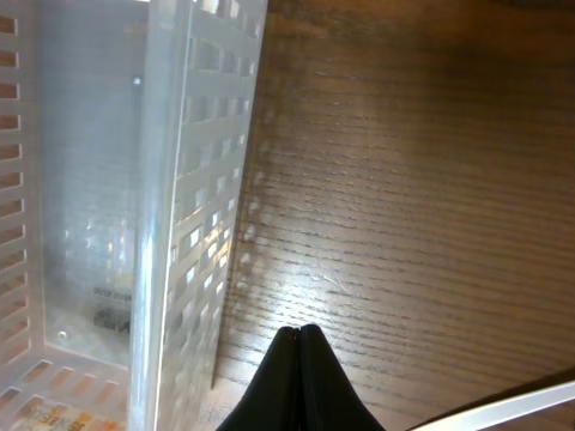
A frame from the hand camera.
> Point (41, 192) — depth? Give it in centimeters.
20.1
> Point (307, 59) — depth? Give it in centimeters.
15.7
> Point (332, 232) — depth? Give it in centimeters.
17.6
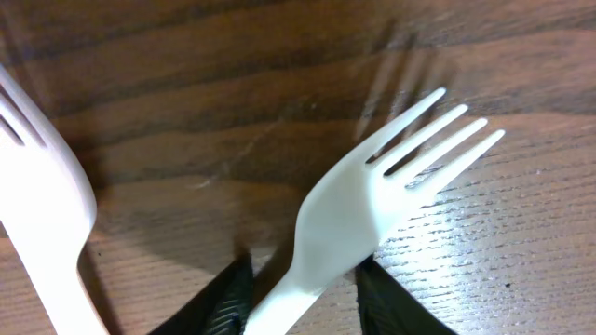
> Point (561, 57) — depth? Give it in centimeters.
6.7
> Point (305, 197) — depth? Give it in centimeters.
8.4
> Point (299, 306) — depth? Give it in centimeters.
10.2
